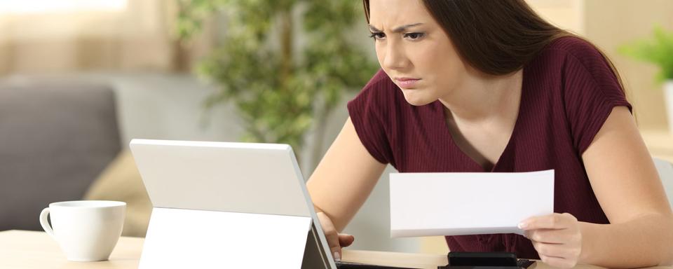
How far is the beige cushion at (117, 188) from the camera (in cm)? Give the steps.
Opposite edges: (93, 182), (145, 233)
Physical size ≈ 17.1 cm
Apparent size = sqrt((145 - 93)^2 + (233 - 182)^2) = 73 px
Focal length ≈ 1670 px
Depth = focal length * physical size / apparent size = 1670 * 17.1 / 73 = 391.2 cm
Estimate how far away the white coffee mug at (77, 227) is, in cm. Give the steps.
Opposite edges: (39, 220), (124, 220)
Physical size ≈ 10.8 cm
Apparent size = 124 - 39 = 85 px
Depth = focal length * physical size / apparent size = 1670 * 10.8 / 85 = 212.2 cm
